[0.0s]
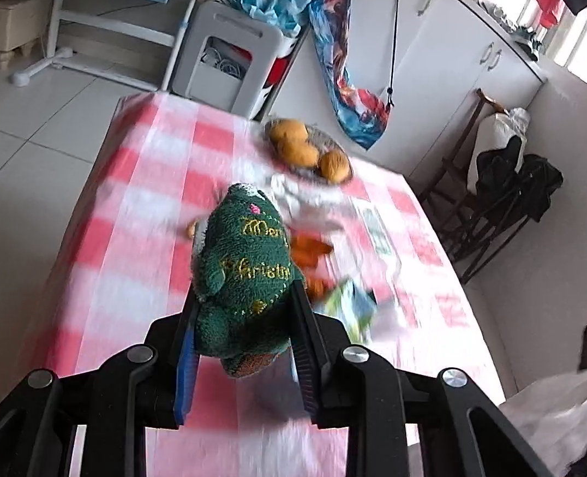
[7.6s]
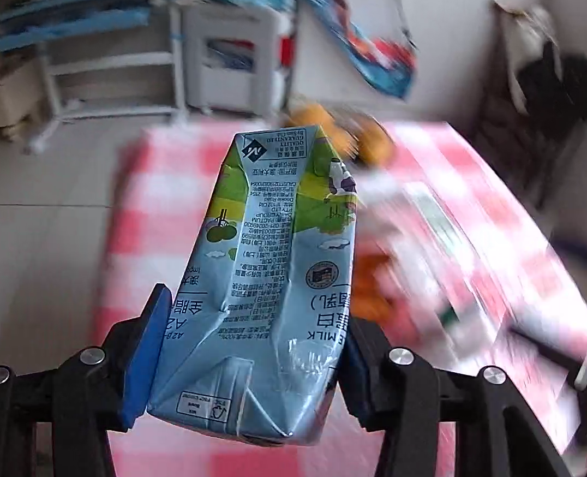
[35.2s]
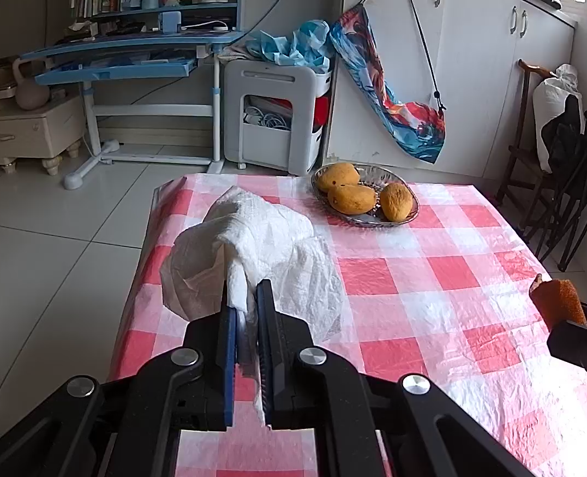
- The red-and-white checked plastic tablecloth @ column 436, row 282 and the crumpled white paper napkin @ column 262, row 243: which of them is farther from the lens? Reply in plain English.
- The red-and-white checked plastic tablecloth is further.
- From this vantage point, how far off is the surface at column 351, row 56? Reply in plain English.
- I'd estimate 105.1 cm.
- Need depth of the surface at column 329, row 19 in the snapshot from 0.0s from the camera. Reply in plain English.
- Estimated at 103.3 cm.
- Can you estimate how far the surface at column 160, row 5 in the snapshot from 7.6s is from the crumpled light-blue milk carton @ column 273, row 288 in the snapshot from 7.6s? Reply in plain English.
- They're about 101.6 cm apart.
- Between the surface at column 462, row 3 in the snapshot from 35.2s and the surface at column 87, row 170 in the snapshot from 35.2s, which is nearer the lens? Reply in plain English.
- The surface at column 462, row 3 in the snapshot from 35.2s is closer.
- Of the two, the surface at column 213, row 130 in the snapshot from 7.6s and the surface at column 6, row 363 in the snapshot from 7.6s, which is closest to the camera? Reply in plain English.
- The surface at column 213, row 130 in the snapshot from 7.6s, I think.
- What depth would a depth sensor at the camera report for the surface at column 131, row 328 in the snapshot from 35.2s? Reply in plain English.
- It's roughly 24.8 cm from the lens.
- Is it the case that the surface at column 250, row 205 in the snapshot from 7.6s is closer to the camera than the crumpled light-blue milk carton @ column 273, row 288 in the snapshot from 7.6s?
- no
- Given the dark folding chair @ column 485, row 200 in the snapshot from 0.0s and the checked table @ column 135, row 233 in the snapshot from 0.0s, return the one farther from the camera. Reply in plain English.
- The dark folding chair is deeper.
